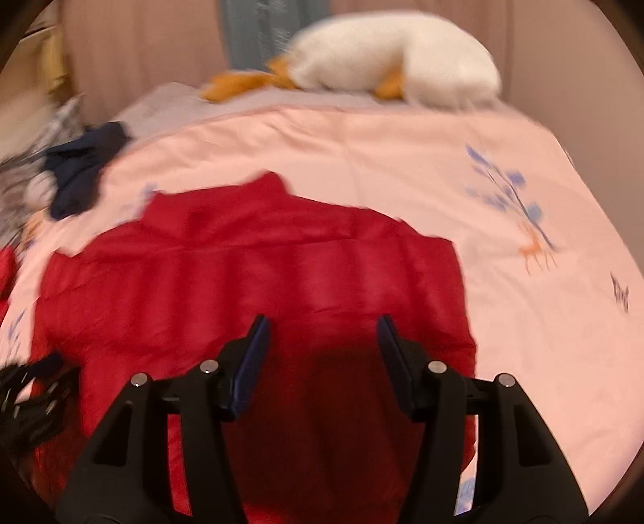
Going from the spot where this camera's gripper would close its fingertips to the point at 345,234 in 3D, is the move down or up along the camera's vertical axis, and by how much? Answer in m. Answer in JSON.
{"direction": "up", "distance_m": 0.053}

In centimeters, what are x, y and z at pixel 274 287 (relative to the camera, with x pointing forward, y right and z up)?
(14.4, -2.9, -1.9)

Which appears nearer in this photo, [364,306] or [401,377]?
[401,377]

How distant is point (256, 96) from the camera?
16.43 inches

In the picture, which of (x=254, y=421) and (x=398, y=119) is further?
(x=398, y=119)

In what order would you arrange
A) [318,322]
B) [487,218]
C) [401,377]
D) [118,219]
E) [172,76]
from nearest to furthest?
[401,377] → [318,322] → [487,218] → [118,219] → [172,76]

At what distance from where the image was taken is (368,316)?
0.126 metres

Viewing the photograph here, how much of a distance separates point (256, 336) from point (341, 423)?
0.055 meters

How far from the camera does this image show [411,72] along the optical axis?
0.327m

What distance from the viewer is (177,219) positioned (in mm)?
228

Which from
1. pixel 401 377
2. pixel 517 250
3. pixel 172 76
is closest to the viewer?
pixel 401 377

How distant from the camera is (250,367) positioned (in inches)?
3.27

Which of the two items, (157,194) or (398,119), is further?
(398,119)

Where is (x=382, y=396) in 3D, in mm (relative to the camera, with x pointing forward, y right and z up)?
(100, 28, -65)

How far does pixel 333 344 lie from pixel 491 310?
13.7 cm

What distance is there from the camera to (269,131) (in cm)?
35.3

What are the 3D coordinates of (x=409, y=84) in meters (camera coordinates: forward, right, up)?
(0.349, 0.156, 0.311)

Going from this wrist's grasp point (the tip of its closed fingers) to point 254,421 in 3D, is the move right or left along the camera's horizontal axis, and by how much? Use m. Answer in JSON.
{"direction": "left", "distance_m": 0.033}

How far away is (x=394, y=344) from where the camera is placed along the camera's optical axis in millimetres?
92

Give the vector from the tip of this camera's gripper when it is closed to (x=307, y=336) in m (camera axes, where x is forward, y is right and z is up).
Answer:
(-0.008, -0.009, -0.004)

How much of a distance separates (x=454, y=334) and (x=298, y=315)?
0.084 meters

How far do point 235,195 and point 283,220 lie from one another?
2.77 inches

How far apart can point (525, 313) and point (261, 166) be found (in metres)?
0.369

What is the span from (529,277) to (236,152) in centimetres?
43.3

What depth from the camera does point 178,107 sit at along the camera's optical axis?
59.5 centimetres

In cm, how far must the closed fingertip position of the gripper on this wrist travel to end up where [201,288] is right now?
8.2

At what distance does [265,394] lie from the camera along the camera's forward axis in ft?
0.337
